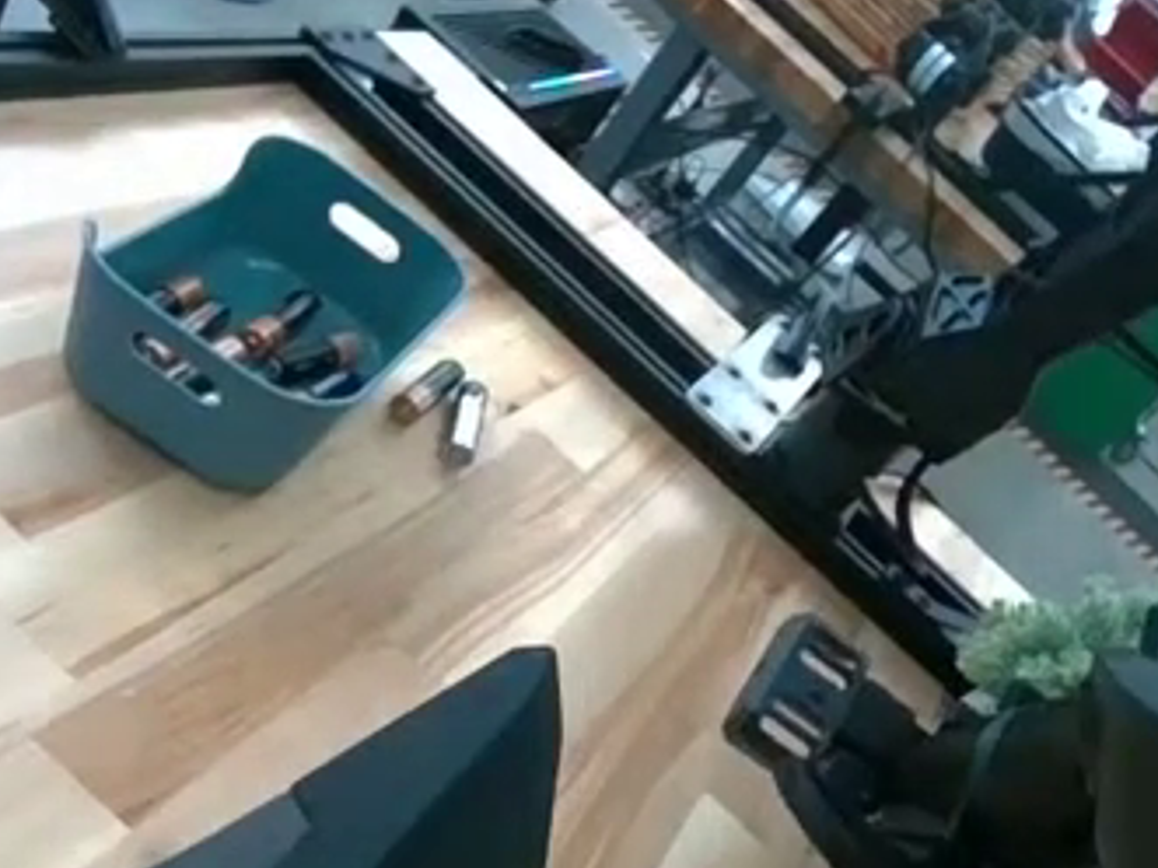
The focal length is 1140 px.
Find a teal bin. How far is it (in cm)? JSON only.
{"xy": [295, 225], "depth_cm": 49.8}
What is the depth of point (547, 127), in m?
1.859
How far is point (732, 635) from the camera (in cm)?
55.1
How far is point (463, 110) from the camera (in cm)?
74.0
